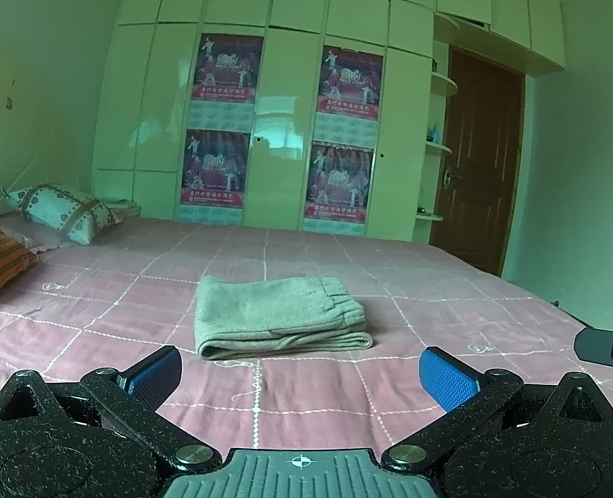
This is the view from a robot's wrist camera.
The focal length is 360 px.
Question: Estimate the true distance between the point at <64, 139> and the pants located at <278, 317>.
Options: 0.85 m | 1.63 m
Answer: 1.63 m

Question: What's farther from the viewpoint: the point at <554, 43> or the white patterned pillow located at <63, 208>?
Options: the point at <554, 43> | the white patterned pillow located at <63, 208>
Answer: the point at <554, 43>

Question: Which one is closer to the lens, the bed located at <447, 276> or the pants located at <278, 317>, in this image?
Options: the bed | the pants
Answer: the pants

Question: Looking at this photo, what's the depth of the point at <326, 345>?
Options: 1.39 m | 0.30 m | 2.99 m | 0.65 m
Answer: 0.65 m

